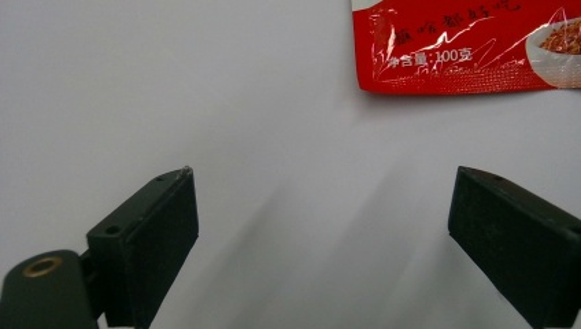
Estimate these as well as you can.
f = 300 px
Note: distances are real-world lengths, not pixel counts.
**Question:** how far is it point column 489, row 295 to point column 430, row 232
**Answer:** 2.7 centimeters

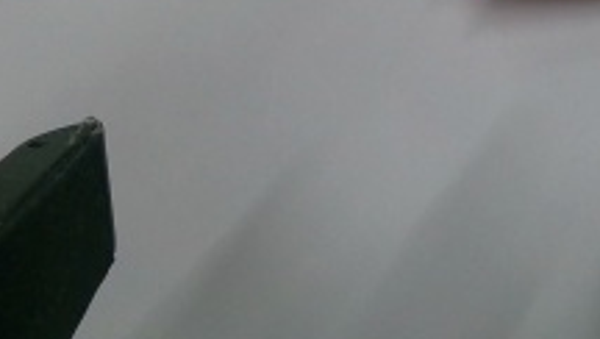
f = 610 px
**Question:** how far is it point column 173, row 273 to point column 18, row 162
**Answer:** 5.6 centimeters

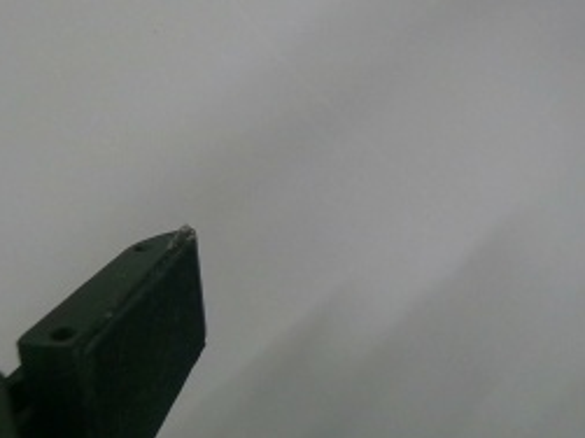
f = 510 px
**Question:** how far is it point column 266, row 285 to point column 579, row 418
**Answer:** 8.6 centimeters

